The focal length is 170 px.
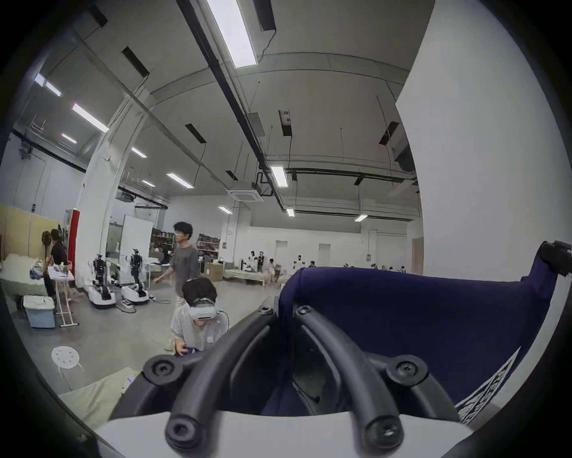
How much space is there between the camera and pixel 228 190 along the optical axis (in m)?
5.22

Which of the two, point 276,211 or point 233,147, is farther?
point 276,211

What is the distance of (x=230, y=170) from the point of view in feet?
25.53

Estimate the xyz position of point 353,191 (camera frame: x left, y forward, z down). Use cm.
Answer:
(-368.7, 875.0, -211.2)

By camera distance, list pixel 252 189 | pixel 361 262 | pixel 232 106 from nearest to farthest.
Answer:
pixel 232 106
pixel 252 189
pixel 361 262

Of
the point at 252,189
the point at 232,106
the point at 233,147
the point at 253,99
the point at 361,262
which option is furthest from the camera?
the point at 361,262

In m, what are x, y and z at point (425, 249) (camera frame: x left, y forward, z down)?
(-1.048, 0.987, 0.152)

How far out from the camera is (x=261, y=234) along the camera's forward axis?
923.2 centimetres

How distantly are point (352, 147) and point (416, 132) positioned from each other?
16.102 feet

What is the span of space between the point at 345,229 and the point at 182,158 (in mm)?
8875

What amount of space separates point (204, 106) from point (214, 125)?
0.90 meters

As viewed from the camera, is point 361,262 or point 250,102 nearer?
point 250,102

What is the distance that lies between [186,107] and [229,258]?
24.954 feet

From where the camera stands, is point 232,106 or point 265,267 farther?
point 265,267

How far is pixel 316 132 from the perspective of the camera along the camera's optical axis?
15.902ft

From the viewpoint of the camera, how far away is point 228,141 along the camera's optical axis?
5.49 m

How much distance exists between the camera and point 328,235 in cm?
884.6

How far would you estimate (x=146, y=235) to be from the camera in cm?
394.6

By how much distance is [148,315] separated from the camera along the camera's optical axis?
222.2 cm

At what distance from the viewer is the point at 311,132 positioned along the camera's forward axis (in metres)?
4.87

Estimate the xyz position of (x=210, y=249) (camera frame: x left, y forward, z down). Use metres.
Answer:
(4.445, 9.300, 1.170)

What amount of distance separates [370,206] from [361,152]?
4511mm

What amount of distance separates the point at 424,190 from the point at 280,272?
8126 mm
